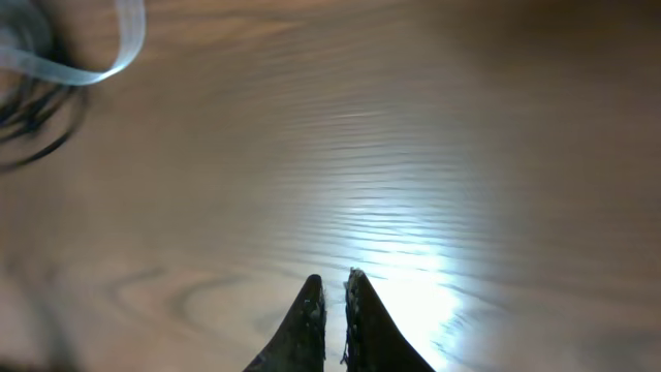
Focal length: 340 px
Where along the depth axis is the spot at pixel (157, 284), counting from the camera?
0.323 m

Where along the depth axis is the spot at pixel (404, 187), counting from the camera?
0.204 m

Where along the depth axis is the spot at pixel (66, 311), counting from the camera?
0.406 m

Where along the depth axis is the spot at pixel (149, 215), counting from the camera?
0.300 m

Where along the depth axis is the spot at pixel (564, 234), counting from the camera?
0.178 m

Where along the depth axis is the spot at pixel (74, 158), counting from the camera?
0.318 m

